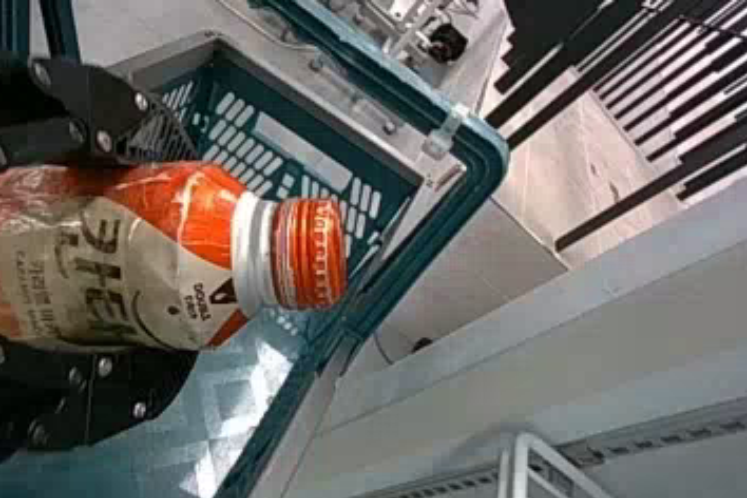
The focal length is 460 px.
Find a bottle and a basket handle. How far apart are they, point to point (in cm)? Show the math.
Bottle: at (140, 256), depth ≈ 14.1 cm
Basket handle: at (380, 77), depth ≈ 15.4 cm
Difference across the image ≈ 9.6 cm
Depth difference = 15.4 - 14.1 = 1.3 cm
Straight-line distance = sqrt(difference across the image^2 + depth difference^2) = sqrt(9.6^2 + 1.3^2) = 9.7 cm
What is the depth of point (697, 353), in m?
0.210
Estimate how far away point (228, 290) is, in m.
0.151
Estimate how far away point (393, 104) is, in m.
0.156
